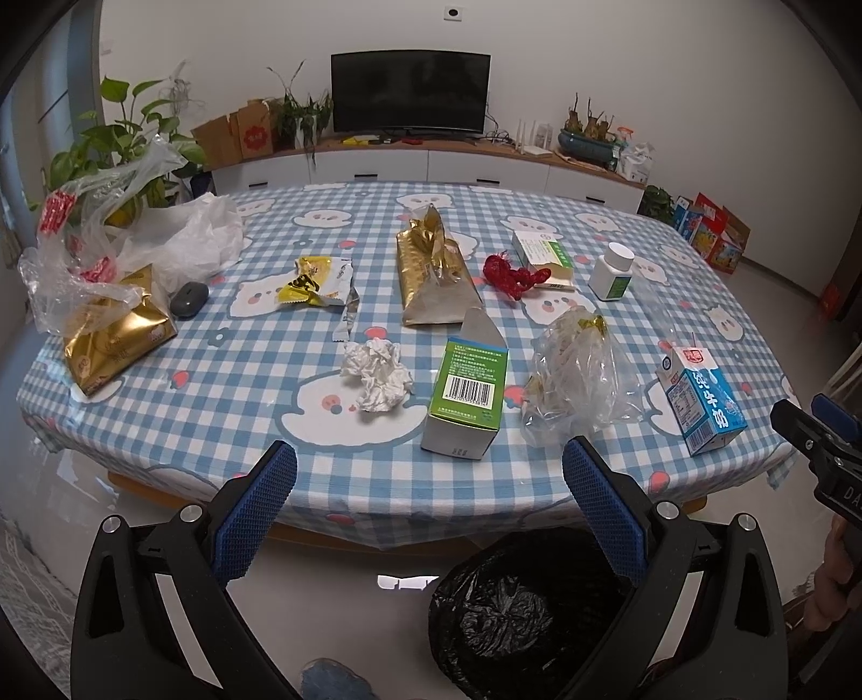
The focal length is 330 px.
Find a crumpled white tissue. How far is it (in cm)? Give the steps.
Pixel: (377, 375)
Endpoints: (363, 343), (392, 409)
Span in the image = √((392 - 363)² + (409 - 343)²) = 72 px
Actual span ≈ 5.7 cm
Distance from the camera = focal length × actual span / span in the image = 330 × 5.7 / 72 = 26.1 cm
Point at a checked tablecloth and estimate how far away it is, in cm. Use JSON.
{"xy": [226, 399], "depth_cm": 25.8}
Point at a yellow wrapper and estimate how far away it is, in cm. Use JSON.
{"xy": [315, 280], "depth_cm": 36.7}
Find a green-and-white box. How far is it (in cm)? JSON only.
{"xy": [541, 254], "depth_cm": 39.8}
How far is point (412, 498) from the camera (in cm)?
21.6
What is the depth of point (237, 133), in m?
1.12
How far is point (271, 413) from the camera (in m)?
0.25
